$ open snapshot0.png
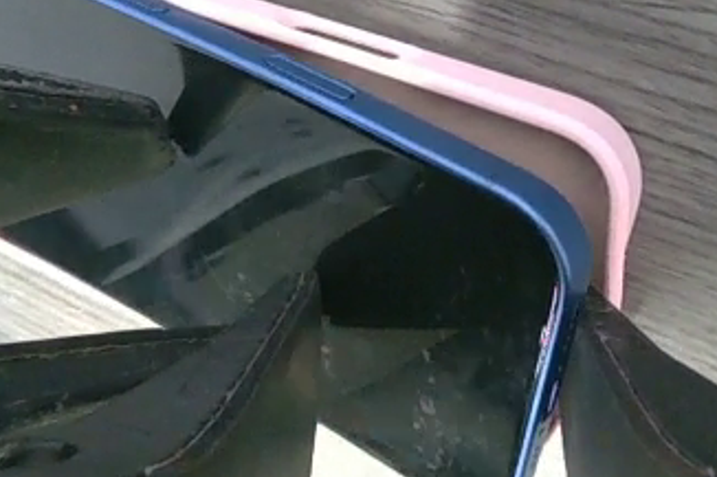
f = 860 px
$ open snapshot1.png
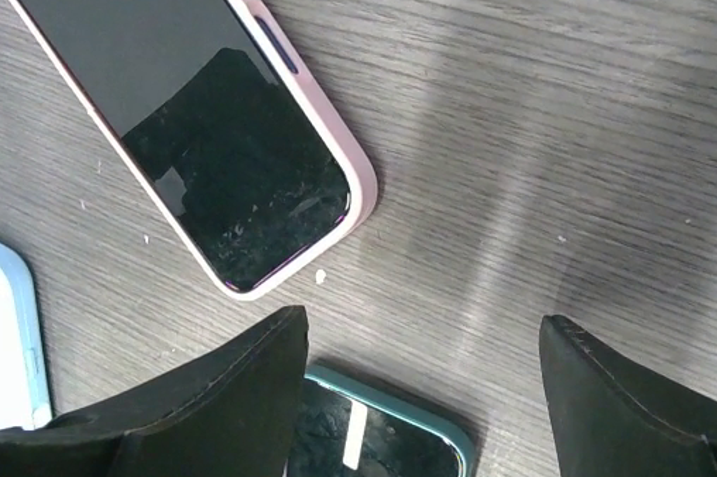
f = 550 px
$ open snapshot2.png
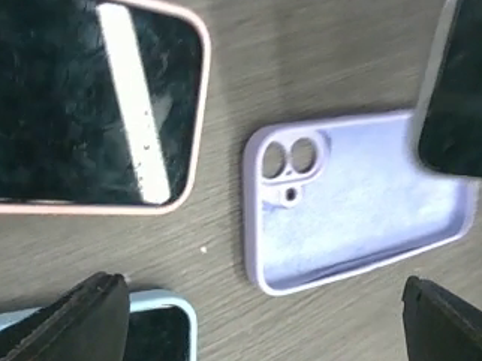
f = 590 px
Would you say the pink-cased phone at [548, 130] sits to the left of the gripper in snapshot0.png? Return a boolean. False
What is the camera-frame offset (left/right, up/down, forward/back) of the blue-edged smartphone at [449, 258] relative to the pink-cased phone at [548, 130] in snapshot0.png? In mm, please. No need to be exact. Left 16 mm / down 20 mm / back 2 mm.
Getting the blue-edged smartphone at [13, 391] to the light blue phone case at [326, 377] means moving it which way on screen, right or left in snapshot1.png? Right.
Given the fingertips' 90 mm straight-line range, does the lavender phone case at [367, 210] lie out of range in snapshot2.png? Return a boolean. True
